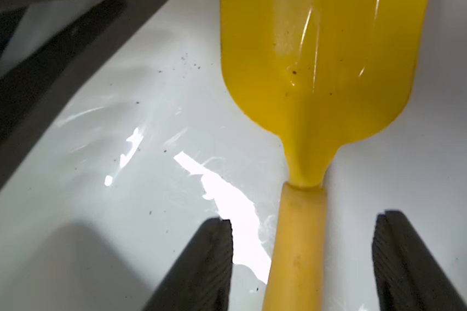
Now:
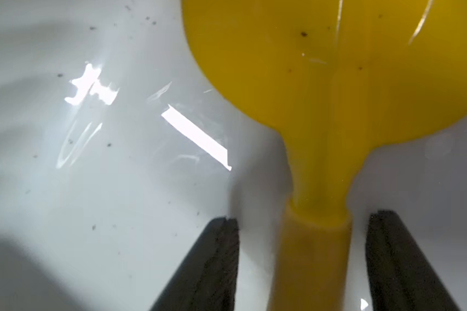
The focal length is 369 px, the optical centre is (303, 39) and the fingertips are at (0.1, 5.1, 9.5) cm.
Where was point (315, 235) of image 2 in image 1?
[302, 198]
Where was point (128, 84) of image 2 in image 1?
[179, 108]
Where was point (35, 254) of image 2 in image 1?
[106, 234]
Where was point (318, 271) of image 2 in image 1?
[302, 224]
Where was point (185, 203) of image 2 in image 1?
[215, 192]
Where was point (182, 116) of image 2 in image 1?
[213, 131]
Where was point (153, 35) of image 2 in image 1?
[197, 75]
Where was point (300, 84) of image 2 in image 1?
[291, 107]
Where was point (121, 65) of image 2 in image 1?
[176, 96]
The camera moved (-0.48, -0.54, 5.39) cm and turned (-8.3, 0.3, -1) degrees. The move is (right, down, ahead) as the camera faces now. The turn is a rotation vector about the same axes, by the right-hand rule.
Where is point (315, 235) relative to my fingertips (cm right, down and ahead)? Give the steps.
Match in image 1: (302, 198)
Lens distortion: small
With the camera's turn undone = (302, 198) rotated by (8.3, -0.3, 1) degrees = (298, 138)
Shift in y = 138 - 235 = -97 px
Pixels from centre = 138 - 39 = 99 px
Depth = (focal length × move down - pixels from centre × move ahead) / shift = (369 × (-0.54) - 99 × 5.39) / (-97) = (-199.26 - 533.61) / (-97) = -732.87 / (-97) = 7.6 cm
Right of the camera ≈ 0.2 cm
Down from the camera ≈ 3.8 cm
From the fingertips = (right, down, depth) - fingertips = (0.2, 3.8, 7.6) - (0.1, 5.1, 9.5) = (0.1, -1.3, -1.9) cm
If I closed now, would that point be between the fingertips? no
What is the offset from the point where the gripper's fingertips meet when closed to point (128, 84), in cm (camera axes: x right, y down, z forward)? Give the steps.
Match in image 1: (179, 108)
Lens distortion: small
With the camera's turn undone = (179, 108) rotated by (8.3, -0.3, 1) degrees = (178, 52)
Shift in x = 178 - 128 = 50 px
Pixels from centre = 178 - 303 = -125 px
Depth = (focal length × move right - pixels from centre × move ahead) / shift = (369 × (-0.48) - (-125) × 5.39) / 50 = (-177.12 - (-673.75)) / 50 = 496.63 / 50 = 9.9 cm
Right of the camera = (x - centre x) × depth / focal length = (128 - 303) × 9.9 / 369 = -4.7 cm
Down from the camera = (y - centre y) × depth / focal length = (84 - 39) × 9.9 / 369 = 1.2 cm
From the fingertips = (right, down, depth) - fingertips = (-4.7, 1.2, 9.9) - (0.1, 5.1, 9.5) = (-4.8, -3.9, 0.4) cm
If I closed now, would that point be between the fingertips? no
